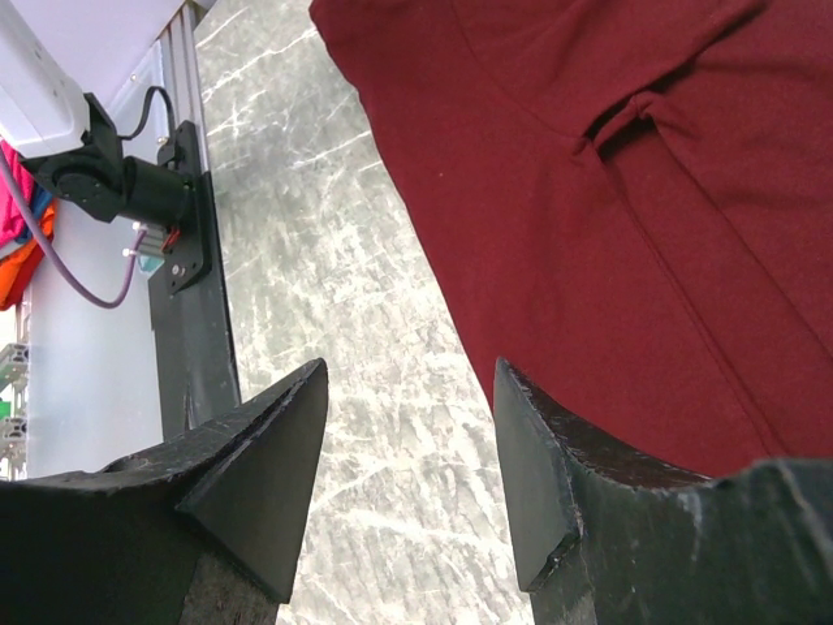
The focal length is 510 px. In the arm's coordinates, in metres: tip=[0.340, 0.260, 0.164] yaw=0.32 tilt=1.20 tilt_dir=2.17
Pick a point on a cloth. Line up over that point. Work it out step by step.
Cloth: pixel (612, 172)
Spot straight below the gripper: (582, 398)
Offset right in the picture ≈ 0.025 m
Offset up in the picture ≈ 0.118 m
Picture right, in the arm's axes = (cos(yaw), sin(yaw)) = (cos(0.32), sin(0.32)) = (0.949, 0.315)
Picture up, in the arm's axes = (-sin(yaw), cos(yaw)) = (-0.315, 0.949)
Move = offset right · picture right + offset up · picture up = 0.025 · (0.949, 0.315) + 0.118 · (-0.315, 0.949) = (-0.013, 0.120) m
Goal = tip + move = (0.340, 0.260) + (-0.013, 0.120) = (0.327, 0.380) m
Length of the move = √((-0.013)² + 0.120²) = 0.121 m
Lined up already (within 0.02 m)? 0.121 ≥ 0.02, so no
